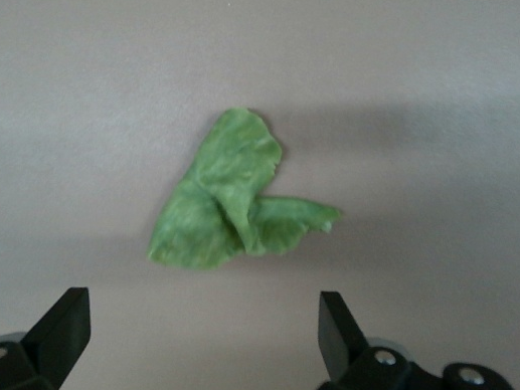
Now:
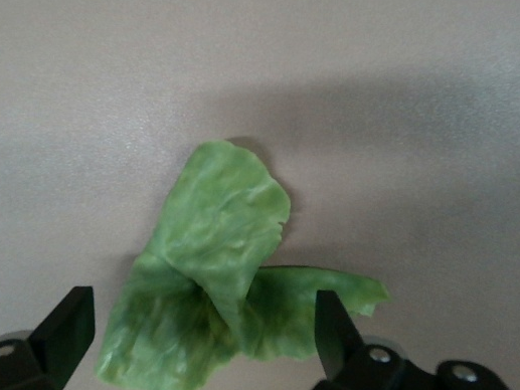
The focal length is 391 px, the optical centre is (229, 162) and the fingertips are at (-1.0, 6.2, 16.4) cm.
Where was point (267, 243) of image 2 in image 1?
[264, 176]
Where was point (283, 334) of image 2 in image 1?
[271, 237]
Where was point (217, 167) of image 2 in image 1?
[237, 124]
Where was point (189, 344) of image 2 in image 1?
[210, 239]
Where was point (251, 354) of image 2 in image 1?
[250, 248]
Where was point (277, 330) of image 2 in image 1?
[267, 235]
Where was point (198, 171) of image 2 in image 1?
[225, 126]
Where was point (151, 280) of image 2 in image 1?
[187, 197]
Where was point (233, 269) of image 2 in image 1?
[242, 190]
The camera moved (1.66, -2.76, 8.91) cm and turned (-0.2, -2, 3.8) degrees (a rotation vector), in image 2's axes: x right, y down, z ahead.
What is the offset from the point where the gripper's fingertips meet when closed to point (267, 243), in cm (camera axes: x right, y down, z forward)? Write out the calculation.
In image 1: (264, 176)
Lens distortion: small
Corrected for the turn = (264, 176) rotated by (0.2, 2, -3.8) degrees = (279, 172)
Disparity in y = 172 - 243 = -71 px
Pixels from centre = 172 - 162 = 10 px
Depth = (focal length * move down - pixels from centre * move ahead) / disparity = (391 * (-2.76) - 10 * 8.91) / (-71) = (-1079.16 - 89.1) / (-71) = -1168.26 / (-71) = 16.5 cm
Right of the camera = (x - centre x) * depth / focal length = (267 - 229) * 16.5 / 391 = 1.6 cm
Down from the camera = (y - centre y) * depth / focal length = (243 - 162) * 16.5 / 391 = 3.4 cm
Offset = (right, down, depth) - fingertips = (1.6, 3.4, 16.5) - (-1.0, 6.2, 16.4) = (2.6, -2.8, 0.1) cm
Is that point where the fingertips would close? no
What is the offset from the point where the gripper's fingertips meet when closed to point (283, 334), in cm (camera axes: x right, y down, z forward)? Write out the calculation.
In image 1: (271, 237)
Lens distortion: small
Corrected for the turn = (271, 237) rotated by (0.2, 2, -3.8) degrees = (290, 233)
Disparity in y = 233 - 334 = -101 px
Pixels from centre = 233 - 162 = 71 px
Depth = (focal length * move down - pixels from centre * move ahead) / disparity = (391 * (-2.76) - 71 * 8.91) / (-101) = (-1079.16 - 632.61) / (-101) = -1711.77 / (-101) = 16.9 cm
Right of the camera = (x - centre x) * depth / focal length = (283 - 229) * 16.9 / 391 = 2.3 cm
Down from the camera = (y - centre y) * depth / focal length = (334 - 162) * 16.9 / 391 = 7.4 cm
Offset = (right, down, depth) - fingertips = (2.3, 7.4, 16.9) - (-1.0, 6.2, 16.4) = (3.3, 1.2, 0.5) cm
Is that point where the fingertips would close? maybe
